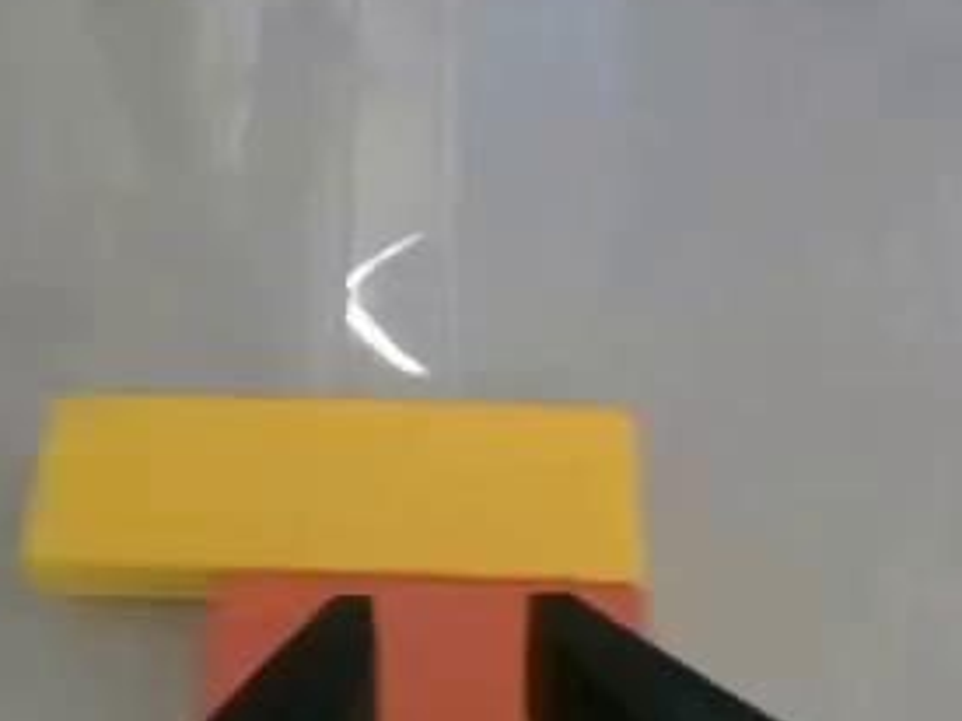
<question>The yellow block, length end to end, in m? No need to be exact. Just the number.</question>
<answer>0.09</answer>
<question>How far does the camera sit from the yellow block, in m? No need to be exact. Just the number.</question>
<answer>0.17</answer>
